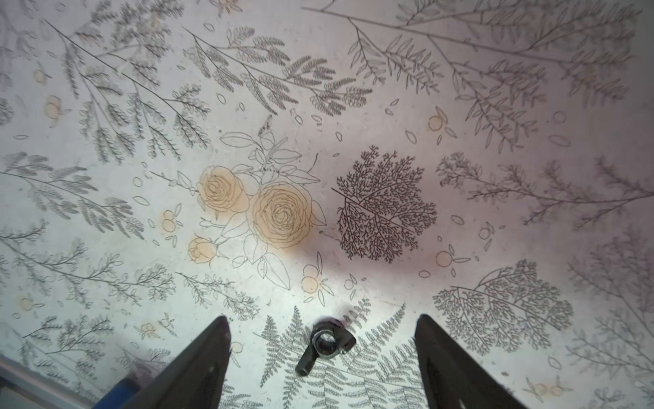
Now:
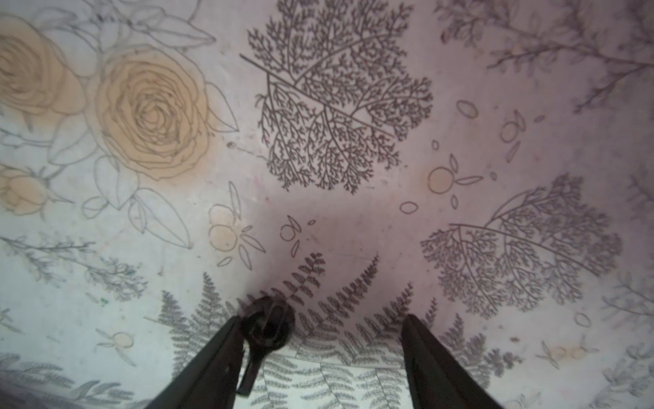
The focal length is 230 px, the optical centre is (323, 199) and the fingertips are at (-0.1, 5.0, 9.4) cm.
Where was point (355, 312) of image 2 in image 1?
[389, 341]
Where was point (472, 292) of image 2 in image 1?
[470, 334]
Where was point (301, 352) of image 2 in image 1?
[351, 368]
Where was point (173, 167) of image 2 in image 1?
[287, 242]
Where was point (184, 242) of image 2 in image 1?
[286, 286]
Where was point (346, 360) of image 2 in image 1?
[382, 377]
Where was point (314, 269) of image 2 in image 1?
[363, 309]
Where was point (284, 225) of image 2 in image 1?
[347, 279]
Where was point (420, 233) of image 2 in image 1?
[432, 291]
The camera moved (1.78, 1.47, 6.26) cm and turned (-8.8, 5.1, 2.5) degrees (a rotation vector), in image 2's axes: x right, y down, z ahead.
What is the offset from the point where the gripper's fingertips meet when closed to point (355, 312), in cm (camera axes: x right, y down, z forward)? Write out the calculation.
Same point in image 1: (389, 341)
Lens distortion: small, but non-square pixels can throw off triangulation
Estimated depth ≈ 9.6 cm
Right of the camera ≈ 1.3 cm
Down from the camera ≈ 4.4 cm
Offset = (right, down, depth) - fingertips = (1.3, 4.4, 9.6) - (-0.1, 5.0, 9.4) = (1.4, -0.6, 0.2) cm
Between the fingers? yes
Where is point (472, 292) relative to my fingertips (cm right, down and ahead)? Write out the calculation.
Same point in image 1: (470, 334)
Lens distortion: small
Without the rotation = (470, 334) rotated by (8.8, -5.1, -2.5) degrees = (438, 280)
Shift in x = 438 - 472 = -34 px
Pixels from centre = 438 - 323 = 115 px
Depth = (focal length * move right - pixels from centre * move ahead) / shift = (230 * 1.78 - 115 * 6.26) / (-34) = (409.4 - 719.9) / (-34) = -310.5 / (-34) = 9.1 cm
Right of the camera ≈ 6.0 cm
Down from the camera ≈ 3.5 cm
Offset = (right, down, depth) - fingertips = (6.0, 3.5, 9.1) - (-0.1, 5.0, 9.4) = (6.1, -1.5, -0.3) cm
Between the fingers? no
